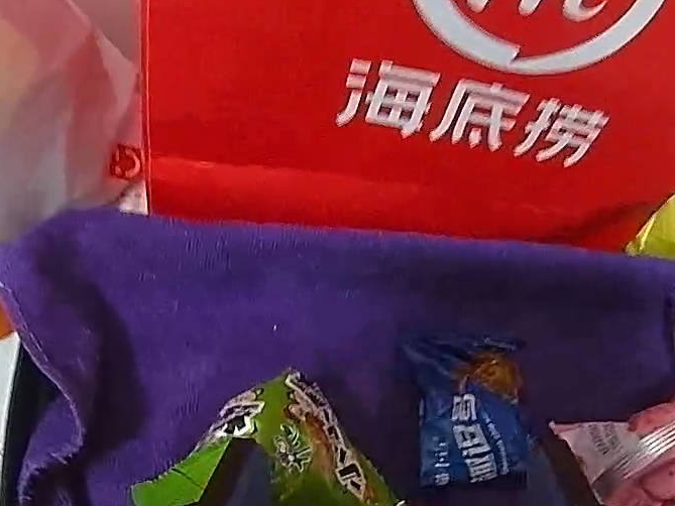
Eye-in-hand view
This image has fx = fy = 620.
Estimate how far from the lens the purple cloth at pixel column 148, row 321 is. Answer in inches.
approx. 8.5 inches
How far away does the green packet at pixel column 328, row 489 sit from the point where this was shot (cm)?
approx. 17.0 centimeters
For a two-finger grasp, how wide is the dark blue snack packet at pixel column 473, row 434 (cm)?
approx. 3.8 centimeters
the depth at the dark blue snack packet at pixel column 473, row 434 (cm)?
approx. 21.8 centimeters
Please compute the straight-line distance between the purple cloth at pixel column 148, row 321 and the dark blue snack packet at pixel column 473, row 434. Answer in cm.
approx. 12.6 centimeters
